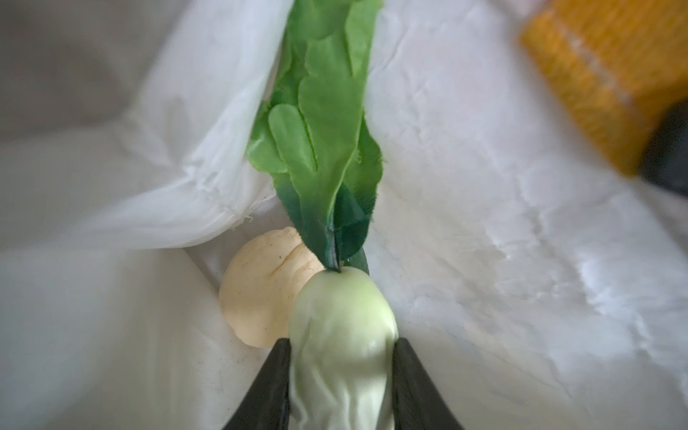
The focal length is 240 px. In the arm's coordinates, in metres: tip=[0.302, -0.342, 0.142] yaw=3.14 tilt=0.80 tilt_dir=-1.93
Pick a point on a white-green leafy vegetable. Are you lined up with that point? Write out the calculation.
White-green leafy vegetable: at (342, 323)
Where the gripper would land if lowered vertically: (338, 354)
Error right in the image ≈ -0.004 m
Error up in the image ≈ 0.012 m
Image right, in the arm's axes = (cos(yaw), sin(yaw)) = (cos(3.14), sin(3.14)) = (-1.000, 0.002)
Image up, in the arm's axes = (-sin(yaw), cos(yaw)) = (-0.002, -1.000)
Move = error right · image right + error up · image up = -0.004 · (-1.000, 0.002) + 0.012 · (-0.002, -1.000) = (0.004, -0.012) m
New position = tip + move = (0.302, -0.342) + (0.004, -0.012) = (0.306, -0.354) m
Distance to move = √(0.004² + (-0.012)²) = 0.013 m
Lined up (within 0.02 m)? 0.013 < 0.02, so yes
